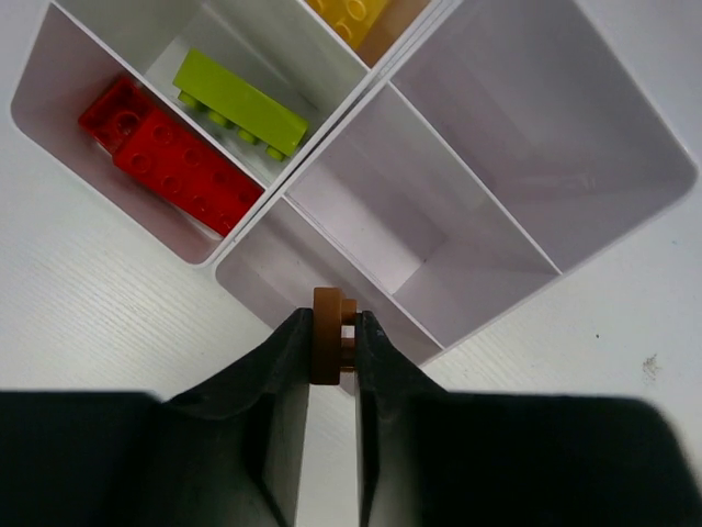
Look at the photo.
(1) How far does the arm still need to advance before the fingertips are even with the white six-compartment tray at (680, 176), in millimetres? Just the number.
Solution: 28
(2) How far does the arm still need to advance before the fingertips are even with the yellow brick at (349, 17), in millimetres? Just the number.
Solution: 105
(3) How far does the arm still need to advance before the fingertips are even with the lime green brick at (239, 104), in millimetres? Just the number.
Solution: 106
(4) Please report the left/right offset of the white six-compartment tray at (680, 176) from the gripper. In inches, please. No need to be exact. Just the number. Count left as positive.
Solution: -4
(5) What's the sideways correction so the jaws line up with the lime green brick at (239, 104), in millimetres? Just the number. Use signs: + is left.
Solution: +45
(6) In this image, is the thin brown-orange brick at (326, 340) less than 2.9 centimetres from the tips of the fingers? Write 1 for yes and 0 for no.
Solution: 1
